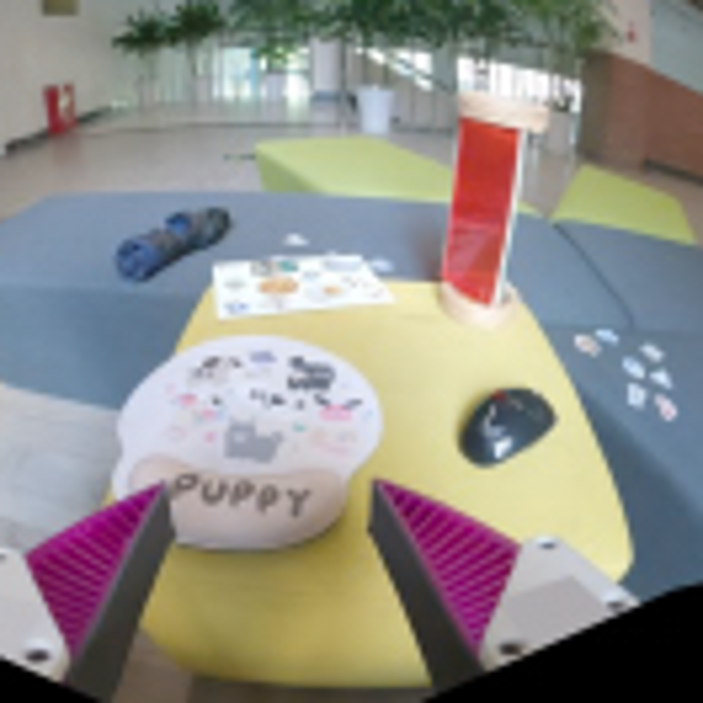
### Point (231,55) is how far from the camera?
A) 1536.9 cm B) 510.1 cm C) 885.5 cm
B

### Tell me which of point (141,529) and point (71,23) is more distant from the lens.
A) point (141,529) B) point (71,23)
B

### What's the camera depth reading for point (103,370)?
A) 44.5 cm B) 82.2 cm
B

